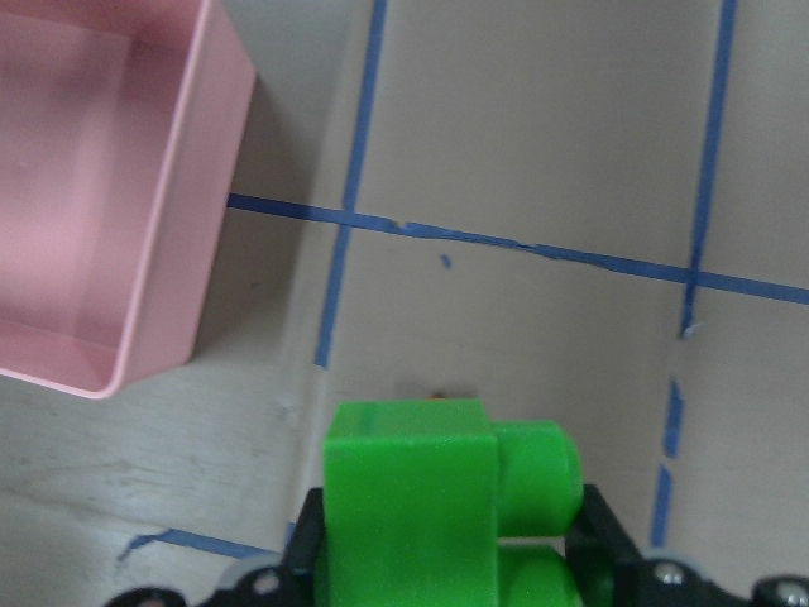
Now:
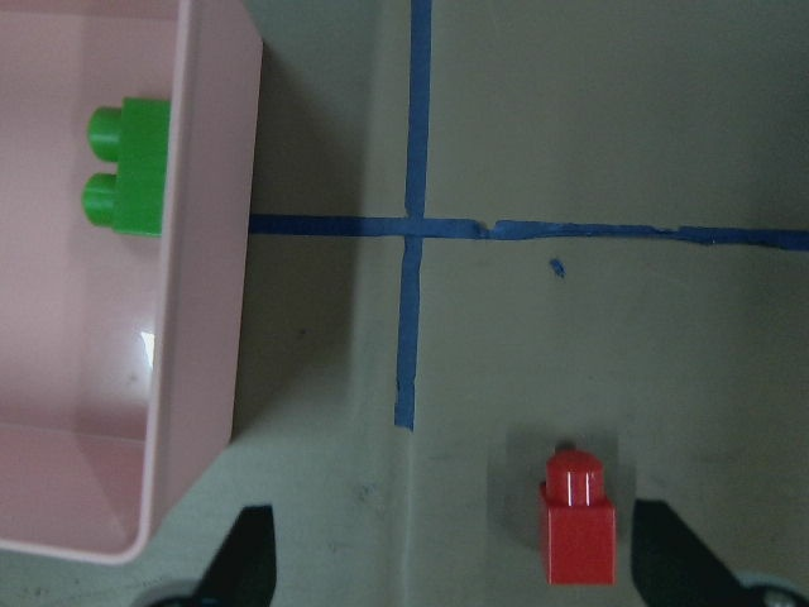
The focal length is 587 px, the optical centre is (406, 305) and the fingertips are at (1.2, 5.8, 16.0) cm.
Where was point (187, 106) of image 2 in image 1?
[188, 109]
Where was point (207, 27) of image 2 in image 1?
[211, 59]
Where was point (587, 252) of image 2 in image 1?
[468, 253]
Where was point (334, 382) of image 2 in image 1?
[273, 326]
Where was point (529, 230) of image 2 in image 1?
[428, 232]
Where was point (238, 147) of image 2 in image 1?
[224, 142]
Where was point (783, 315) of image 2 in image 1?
[602, 316]
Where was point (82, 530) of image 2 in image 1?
[72, 379]
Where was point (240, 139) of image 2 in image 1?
[227, 137]
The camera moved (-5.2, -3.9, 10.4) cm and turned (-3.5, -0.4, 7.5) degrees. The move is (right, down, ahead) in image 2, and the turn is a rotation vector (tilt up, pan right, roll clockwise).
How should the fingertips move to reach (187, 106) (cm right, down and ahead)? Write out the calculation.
In image 1: (188, 109)
Lens distortion: small
With the camera's turn undone = (188, 109) rotated by (3.5, 0.4, -7.5) degrees = (162, 100)
Disparity in x = 162 − 187 = -25 px
Pixels from centre = 162 − 406 = -244 px
Depth = (focal length × move right − pixels from centre × move ahead) / disparity = (587 × (-5.2) − (-244) × 10.4) / (-25) = (-3052.4 − (-2537.6)) / (-25) = -514.8 / (-25) = 20.6 cm
Right of the camera = (x − centre x) × depth / focal length = (187 − 406) × 20.6 / 587 = -7.7 cm
Down from the camera = (y − centre y) × depth / focal length = (106 − 305) × 20.6 / 587 = -7.0 cm
Offset = (right, down, depth) − fingertips = (-7.7, -7.0, 20.6) − (1.2, 5.8, 16.0) = (-8.9, -12.8, 4.6) cm
Would closing now pinch that exact spot? no
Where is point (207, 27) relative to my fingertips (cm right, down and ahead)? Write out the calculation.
In image 1: (211, 59)
Lens distortion: small
With the camera's turn undone = (211, 59) rotated by (3.5, 0.4, -7.5) degrees = (177, 45)
Disparity in x = 177 − 207 = -30 px
Pixels from centre = 177 − 406 = -229 px
Depth = (focal length × move right − pixels from centre × move ahead) / disparity = (587 × (-5.2) − (-229) × 10.4) / (-30) = (-3052.4 − (-2381.6)) / (-30) = -670.8 / (-30) = 22.4 cm
Right of the camera = (x − centre x) × depth / focal length = (207 − 406) × 22.4 / 587 = -7.6 cm
Down from the camera = (y − centre y) × depth / focal length = (27 − 305) × 22.4 / 587 = -10.6 cm
Offset = (right, down, depth) − fingertips = (-7.6, -10.6, 22.4) − (1.2, 5.8, 16.0) = (-8.8, -16.4, 6.4) cm
Would closing now pinch that exact spot? no
